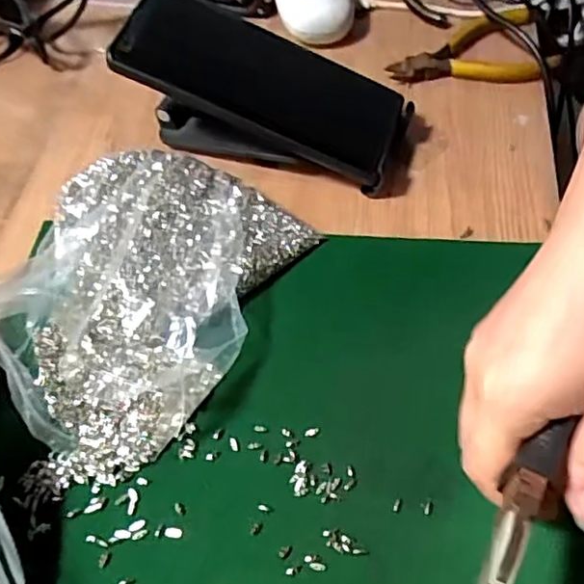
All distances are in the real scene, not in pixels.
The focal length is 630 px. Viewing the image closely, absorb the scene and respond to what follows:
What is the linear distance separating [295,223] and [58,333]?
0.139 metres

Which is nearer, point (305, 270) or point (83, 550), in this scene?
point (83, 550)

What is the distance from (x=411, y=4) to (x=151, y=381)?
35.8 centimetres

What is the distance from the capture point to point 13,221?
0.414 meters

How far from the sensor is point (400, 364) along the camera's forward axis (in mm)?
316

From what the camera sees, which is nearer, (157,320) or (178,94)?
(157,320)

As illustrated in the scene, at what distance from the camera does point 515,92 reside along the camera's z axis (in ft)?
1.452

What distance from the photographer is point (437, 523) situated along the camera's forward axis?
0.883ft

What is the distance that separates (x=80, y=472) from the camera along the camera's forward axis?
0.302 metres

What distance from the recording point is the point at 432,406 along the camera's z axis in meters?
0.297

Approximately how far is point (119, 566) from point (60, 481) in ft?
0.169

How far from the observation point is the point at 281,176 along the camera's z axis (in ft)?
1.335

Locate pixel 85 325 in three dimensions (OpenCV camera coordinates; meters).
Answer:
(-0.105, 0.018, 0.340)

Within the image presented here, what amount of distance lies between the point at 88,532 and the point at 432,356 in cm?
18.0

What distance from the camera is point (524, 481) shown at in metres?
0.207

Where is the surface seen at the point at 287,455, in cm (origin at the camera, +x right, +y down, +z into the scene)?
(-0.2, 7.7, 29.6)

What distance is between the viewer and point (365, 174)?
1.228 feet

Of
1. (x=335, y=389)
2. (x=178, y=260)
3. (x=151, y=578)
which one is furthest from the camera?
(x=178, y=260)

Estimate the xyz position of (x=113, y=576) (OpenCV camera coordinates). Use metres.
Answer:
(-0.076, 0.122, 0.272)

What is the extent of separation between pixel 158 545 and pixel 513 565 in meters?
0.159

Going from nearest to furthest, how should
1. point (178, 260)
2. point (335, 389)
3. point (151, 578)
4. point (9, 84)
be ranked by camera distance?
point (151, 578), point (335, 389), point (178, 260), point (9, 84)

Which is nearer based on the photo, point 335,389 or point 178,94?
point 335,389

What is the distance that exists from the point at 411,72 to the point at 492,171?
10.5cm
